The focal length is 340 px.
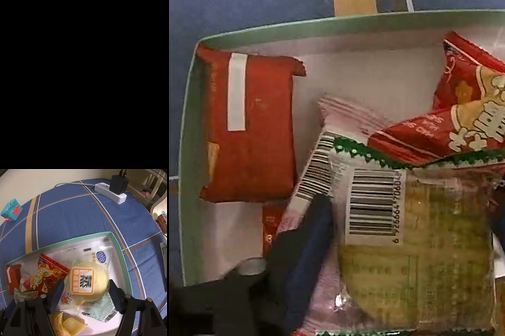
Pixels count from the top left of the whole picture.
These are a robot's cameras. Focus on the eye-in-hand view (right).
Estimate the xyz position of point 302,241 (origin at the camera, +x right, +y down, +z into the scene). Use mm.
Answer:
(-10, 20, 90)

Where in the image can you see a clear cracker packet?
(414, 249)

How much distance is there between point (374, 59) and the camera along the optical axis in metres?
0.18

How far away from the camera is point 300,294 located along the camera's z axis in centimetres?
8.0

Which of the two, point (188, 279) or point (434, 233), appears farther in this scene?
point (188, 279)

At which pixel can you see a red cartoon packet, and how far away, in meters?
(489,110), 0.117 meters

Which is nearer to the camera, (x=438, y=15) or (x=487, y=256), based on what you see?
(x=487, y=256)

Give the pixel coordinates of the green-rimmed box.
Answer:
(189, 121)

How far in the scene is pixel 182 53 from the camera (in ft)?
0.66

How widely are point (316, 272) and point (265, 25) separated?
15.7 centimetres

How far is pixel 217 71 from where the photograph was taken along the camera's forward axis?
149 mm

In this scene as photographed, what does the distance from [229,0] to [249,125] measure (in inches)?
4.24

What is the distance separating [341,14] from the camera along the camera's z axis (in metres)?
0.19

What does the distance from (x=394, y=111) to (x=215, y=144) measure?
9.0cm

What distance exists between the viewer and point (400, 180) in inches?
4.01

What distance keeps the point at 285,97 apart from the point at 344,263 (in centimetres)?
8.3

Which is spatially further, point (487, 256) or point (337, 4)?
point (337, 4)

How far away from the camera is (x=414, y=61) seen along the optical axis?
0.17m

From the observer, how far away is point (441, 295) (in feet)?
0.32

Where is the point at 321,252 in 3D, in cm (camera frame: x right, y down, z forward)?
(-0.5, 2.4, 9.7)
